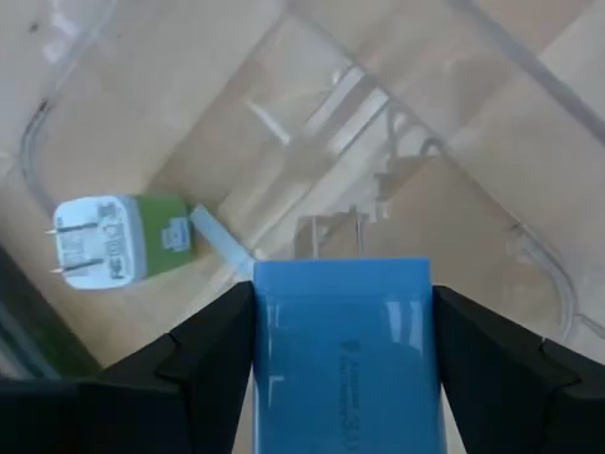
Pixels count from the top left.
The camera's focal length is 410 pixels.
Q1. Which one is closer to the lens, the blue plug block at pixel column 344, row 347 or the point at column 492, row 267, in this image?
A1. the blue plug block at pixel column 344, row 347

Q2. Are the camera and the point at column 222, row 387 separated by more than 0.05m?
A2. yep

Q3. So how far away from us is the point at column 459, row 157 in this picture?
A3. roughly 14.5cm

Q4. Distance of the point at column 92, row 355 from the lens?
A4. roughly 19.8cm

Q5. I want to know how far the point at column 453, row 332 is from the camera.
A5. roughly 8.8cm

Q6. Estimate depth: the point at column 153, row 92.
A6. roughly 17.4cm

